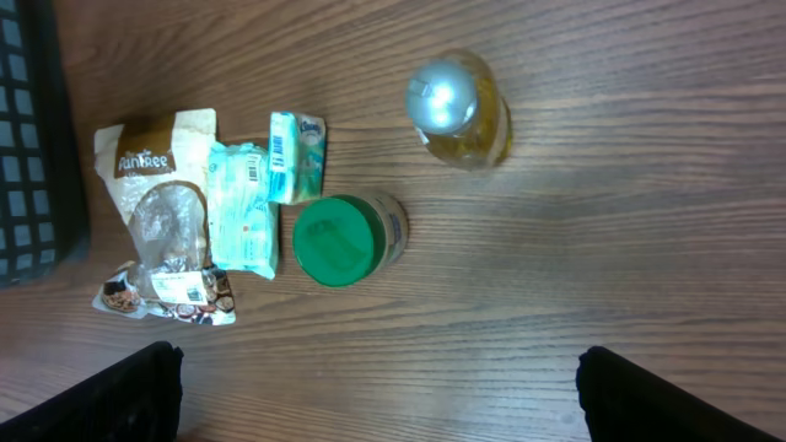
Operator: First claim: the green-lidded jar is not nearer the camera than the bottle at pixel (457,108). Second claim: the bottle at pixel (457,108) is not nearer the camera than the green-lidded jar. Which is accurate, the second claim or the first claim?
Robot: The first claim
Operator: With a dark bar growing down from the image's top, would the bottle at pixel (457,108) stay uncovered longer than the green-lidded jar?
Robot: No
